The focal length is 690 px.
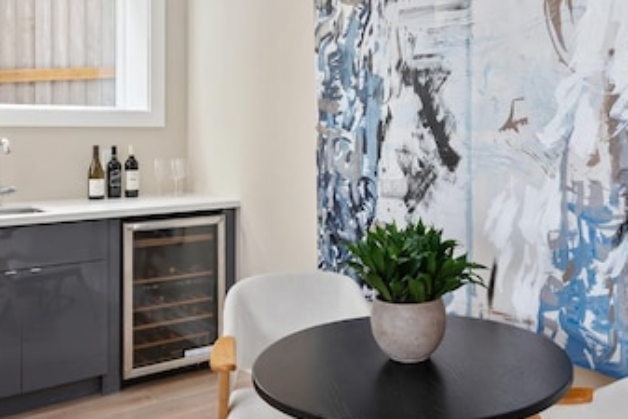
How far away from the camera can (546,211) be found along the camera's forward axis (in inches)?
81.3

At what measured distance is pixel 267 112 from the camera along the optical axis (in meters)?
3.50

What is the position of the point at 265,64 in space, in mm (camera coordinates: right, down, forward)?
(-237, -731, 3486)

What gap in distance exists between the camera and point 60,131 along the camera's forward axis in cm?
384

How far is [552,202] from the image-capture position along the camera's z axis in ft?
6.71

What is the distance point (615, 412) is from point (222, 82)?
2.80 metres

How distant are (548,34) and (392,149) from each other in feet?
2.64

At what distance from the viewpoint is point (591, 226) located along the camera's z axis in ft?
6.37

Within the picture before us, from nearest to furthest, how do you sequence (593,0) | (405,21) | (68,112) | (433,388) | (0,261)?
(433,388)
(593,0)
(405,21)
(0,261)
(68,112)

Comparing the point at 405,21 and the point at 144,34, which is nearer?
the point at 405,21

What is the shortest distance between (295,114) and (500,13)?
1.32 m

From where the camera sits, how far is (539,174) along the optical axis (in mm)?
2077

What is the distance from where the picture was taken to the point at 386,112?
2662 mm

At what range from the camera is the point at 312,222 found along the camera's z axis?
10.6ft

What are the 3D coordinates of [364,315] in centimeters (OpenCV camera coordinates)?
(17, 36, 237)

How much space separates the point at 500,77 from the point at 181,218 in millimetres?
1999

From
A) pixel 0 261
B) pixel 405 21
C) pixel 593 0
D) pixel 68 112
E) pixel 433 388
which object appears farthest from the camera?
pixel 68 112

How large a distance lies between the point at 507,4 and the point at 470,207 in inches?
26.7

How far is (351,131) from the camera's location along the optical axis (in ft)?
9.37

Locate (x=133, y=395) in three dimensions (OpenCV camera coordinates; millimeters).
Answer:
(-869, 903, 3503)

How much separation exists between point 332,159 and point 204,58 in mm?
1417

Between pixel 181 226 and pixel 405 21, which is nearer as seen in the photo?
pixel 405 21

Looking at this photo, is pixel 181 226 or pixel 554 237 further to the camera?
pixel 181 226
